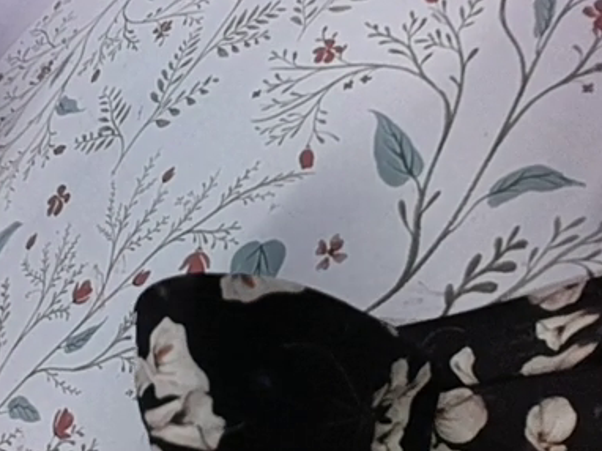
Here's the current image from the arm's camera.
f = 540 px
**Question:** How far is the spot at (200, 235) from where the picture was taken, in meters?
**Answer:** 0.188 meters

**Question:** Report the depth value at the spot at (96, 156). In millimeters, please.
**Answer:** 240 millimeters

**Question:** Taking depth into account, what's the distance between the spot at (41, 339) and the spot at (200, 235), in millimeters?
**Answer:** 84 millimeters

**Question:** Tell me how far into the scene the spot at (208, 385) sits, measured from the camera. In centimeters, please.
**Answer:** 7.4 centimeters

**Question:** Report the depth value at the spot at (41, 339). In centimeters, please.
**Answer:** 19.9 centimeters

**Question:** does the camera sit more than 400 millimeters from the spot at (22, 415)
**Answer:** No

